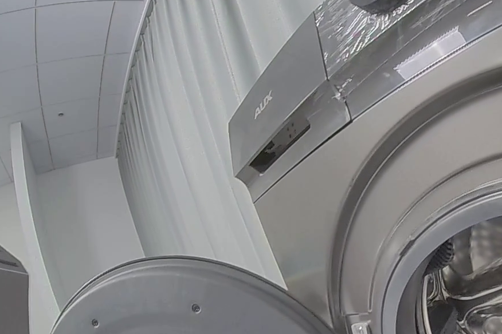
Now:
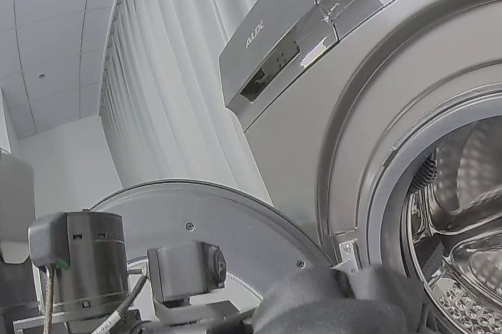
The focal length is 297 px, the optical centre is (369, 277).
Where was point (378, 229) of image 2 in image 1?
[393, 318]
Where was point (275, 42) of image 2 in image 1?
[284, 116]
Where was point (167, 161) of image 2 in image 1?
[181, 214]
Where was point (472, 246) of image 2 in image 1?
[487, 311]
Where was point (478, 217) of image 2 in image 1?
[493, 282]
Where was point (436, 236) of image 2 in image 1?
[450, 301]
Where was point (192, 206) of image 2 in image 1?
[200, 286]
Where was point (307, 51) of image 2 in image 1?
[318, 129]
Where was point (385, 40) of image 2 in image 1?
[401, 123]
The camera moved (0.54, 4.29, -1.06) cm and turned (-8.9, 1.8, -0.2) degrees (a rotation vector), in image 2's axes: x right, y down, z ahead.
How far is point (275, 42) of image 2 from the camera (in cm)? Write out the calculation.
In image 1: (284, 116)
Lens distortion: too large to triangulate
Depth ≈ 24.9 cm
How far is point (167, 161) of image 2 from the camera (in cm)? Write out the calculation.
In image 1: (181, 214)
Lens distortion: too large to triangulate
Depth ≈ 181.8 cm
